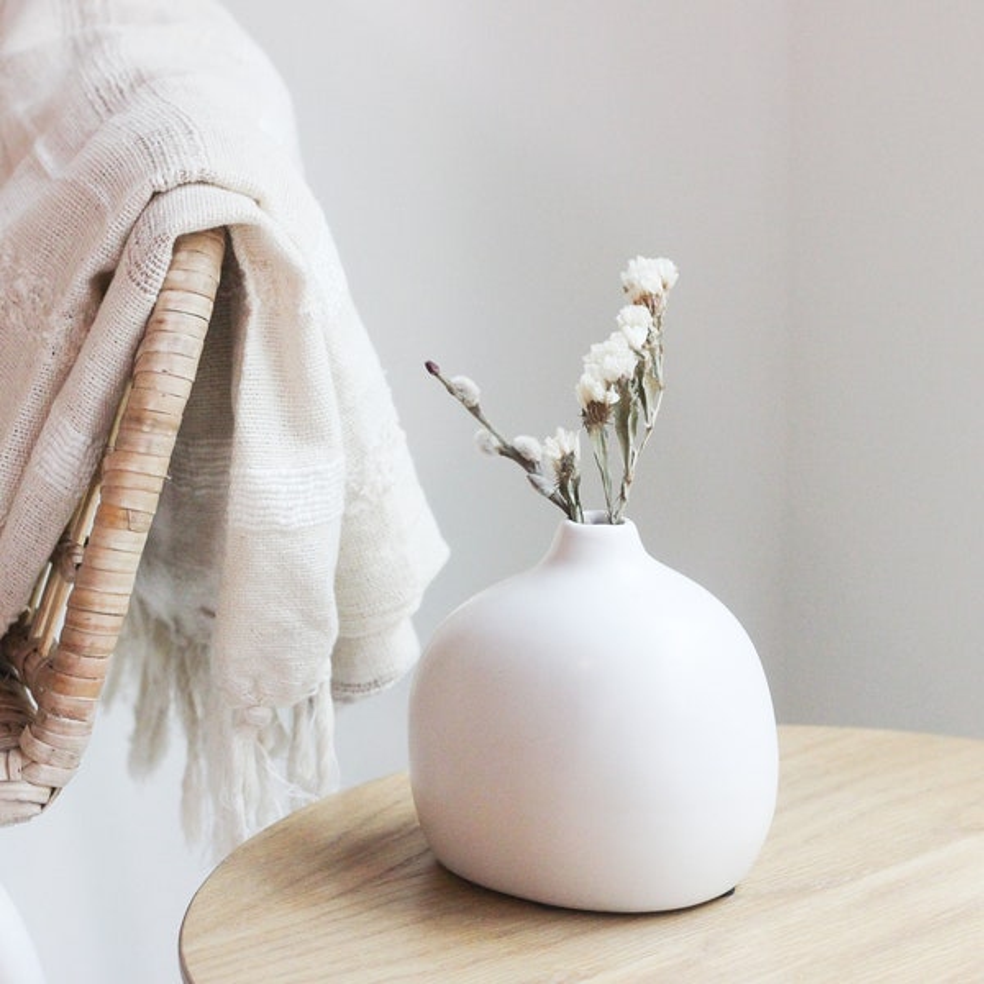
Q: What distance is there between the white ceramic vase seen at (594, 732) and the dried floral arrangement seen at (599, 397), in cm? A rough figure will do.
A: 13 centimetres.
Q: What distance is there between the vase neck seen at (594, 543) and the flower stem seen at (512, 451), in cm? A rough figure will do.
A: 5 centimetres.
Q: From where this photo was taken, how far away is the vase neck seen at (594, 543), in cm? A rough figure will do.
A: 85 centimetres.
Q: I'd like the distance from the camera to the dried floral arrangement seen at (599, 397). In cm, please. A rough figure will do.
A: 83 centimetres.
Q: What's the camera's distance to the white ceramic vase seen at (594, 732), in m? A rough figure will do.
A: 0.81 metres.
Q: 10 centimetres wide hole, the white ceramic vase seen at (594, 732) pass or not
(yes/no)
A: No.
